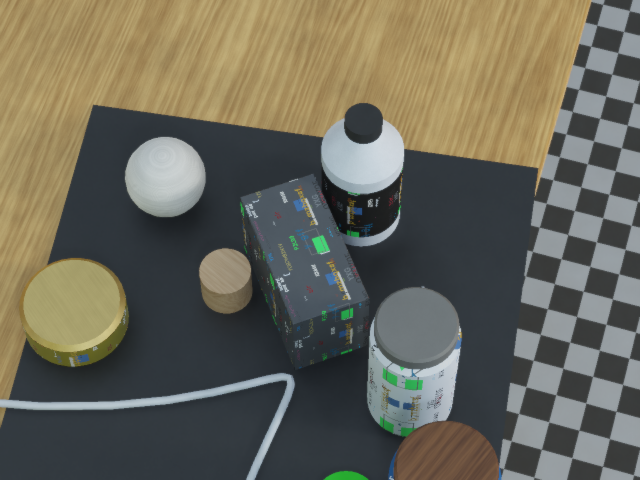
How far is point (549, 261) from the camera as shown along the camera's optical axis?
2.454 meters

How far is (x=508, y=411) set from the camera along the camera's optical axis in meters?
2.340

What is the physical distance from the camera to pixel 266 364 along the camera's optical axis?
1.413m

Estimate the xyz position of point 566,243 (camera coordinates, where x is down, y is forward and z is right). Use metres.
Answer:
(0.005, 2.468, 0.346)

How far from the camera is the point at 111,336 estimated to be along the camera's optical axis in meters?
1.395

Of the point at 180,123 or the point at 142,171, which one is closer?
the point at 142,171

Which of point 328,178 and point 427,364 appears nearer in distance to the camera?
point 427,364

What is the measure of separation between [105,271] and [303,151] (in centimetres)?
21.2

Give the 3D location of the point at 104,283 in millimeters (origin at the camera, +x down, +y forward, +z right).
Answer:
(35, 1411, -173)

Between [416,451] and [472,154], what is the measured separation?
0.366 metres

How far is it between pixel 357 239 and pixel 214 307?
0.433 ft

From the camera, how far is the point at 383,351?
1276 millimetres

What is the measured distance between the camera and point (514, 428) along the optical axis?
2328 millimetres

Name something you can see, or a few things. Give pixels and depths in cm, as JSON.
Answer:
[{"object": "bottle", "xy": [363, 175], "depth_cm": 137.9}, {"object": "can", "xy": [74, 312], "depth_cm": 139.8}]

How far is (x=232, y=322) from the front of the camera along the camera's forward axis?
56.38 inches

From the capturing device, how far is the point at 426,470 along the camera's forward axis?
4.017 feet

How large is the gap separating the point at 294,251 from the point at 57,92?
31.0 cm
